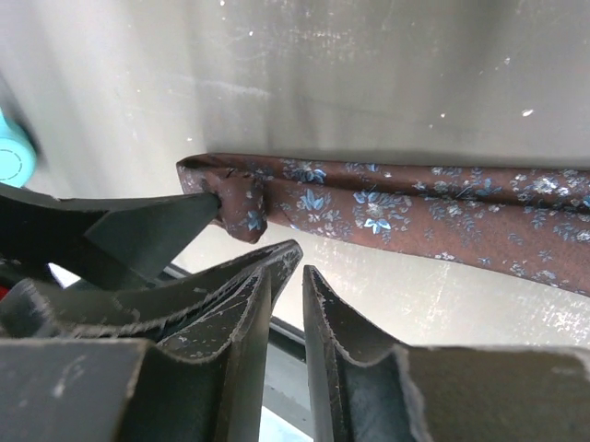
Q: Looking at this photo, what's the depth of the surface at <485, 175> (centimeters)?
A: 14.9
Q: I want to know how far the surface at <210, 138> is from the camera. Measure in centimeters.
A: 23.6
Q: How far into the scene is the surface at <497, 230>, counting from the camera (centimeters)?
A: 14.9
